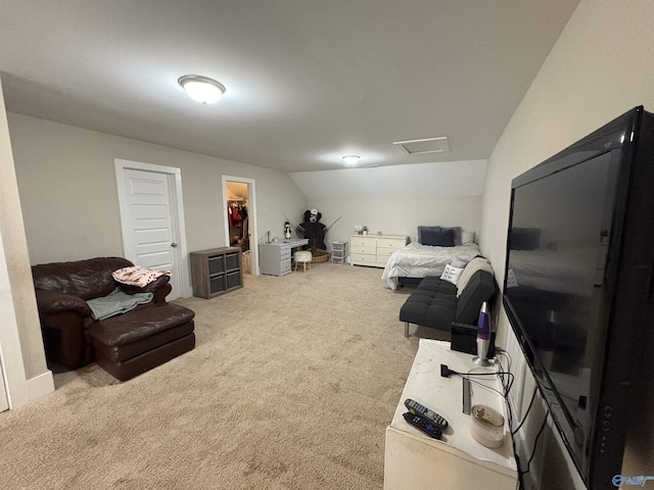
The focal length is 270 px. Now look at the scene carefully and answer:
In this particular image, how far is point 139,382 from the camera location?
2221 mm

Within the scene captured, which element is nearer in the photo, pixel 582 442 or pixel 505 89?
pixel 582 442

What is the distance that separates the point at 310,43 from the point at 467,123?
203 centimetres

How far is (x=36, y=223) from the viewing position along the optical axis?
274cm

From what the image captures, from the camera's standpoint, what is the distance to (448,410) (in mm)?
1190

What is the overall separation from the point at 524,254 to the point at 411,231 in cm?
538

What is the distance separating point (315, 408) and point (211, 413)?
2.35ft

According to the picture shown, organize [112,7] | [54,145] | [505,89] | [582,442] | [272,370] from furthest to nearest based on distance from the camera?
[54,145] → [272,370] → [505,89] → [112,7] → [582,442]

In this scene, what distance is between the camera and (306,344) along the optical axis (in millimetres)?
2834

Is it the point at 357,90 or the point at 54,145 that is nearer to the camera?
the point at 357,90

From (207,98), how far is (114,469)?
2.36 meters

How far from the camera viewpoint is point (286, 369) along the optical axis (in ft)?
7.91

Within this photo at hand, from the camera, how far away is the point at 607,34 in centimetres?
94

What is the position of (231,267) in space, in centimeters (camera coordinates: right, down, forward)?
(-163, 39, 463)

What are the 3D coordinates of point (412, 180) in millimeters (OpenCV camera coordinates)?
(1819, -1383, 5805)

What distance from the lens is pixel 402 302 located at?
4059mm

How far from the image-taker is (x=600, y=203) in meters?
0.58

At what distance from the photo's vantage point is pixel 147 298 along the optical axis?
2.87 metres

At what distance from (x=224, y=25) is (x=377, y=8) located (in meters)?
0.73

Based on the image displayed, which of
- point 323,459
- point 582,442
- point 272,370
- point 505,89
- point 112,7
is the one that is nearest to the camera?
point 582,442

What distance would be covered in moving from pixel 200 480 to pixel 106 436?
0.76 m

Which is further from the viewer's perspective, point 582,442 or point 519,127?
point 519,127

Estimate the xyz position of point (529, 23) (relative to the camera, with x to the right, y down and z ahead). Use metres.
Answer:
(0.97, -1.06, 1.30)
